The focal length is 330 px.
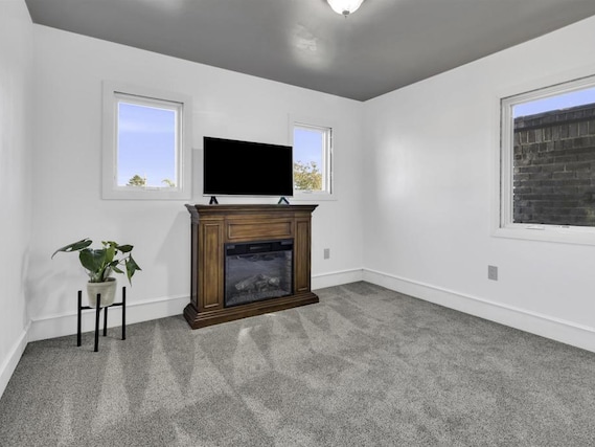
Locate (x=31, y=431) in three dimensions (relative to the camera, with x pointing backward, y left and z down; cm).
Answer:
(-166, 128, 101)

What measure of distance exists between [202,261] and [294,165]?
171 centimetres

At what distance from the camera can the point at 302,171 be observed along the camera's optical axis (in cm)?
421

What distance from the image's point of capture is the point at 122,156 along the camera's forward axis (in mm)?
3115

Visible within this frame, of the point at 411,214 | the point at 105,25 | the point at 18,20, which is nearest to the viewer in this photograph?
the point at 18,20

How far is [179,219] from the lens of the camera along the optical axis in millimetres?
3312

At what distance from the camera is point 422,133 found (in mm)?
3777

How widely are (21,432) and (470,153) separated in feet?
12.8

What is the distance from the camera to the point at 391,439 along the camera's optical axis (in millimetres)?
1549

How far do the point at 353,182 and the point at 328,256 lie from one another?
110 centimetres

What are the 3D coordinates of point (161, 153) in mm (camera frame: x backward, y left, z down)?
(-3300, 1327, -687)

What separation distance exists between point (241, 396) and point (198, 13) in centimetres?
267

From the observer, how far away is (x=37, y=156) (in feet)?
9.01

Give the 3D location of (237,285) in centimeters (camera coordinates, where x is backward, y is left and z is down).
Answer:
(-336, 60, 62)

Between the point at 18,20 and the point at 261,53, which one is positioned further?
the point at 261,53

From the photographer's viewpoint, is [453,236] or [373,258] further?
[373,258]

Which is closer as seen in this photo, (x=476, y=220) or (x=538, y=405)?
(x=538, y=405)

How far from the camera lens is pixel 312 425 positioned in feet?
5.44

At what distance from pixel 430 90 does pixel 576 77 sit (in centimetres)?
142

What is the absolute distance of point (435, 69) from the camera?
3456 millimetres

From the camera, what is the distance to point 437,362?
227 centimetres

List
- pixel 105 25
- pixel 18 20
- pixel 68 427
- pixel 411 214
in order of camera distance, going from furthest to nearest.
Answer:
pixel 411 214 > pixel 105 25 > pixel 18 20 > pixel 68 427

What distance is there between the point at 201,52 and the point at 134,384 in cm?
281
